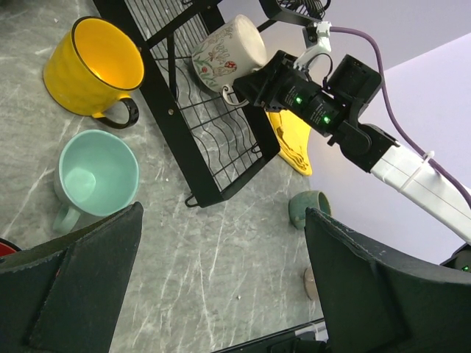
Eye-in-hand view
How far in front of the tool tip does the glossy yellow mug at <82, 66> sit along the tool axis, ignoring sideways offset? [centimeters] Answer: I'd say 19.0 cm.
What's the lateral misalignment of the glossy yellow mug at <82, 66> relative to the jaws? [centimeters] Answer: It comes to 15.1 cm to the left.
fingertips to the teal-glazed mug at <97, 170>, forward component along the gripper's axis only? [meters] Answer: Around 0.144 m forward.
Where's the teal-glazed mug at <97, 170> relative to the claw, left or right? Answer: My answer: left.
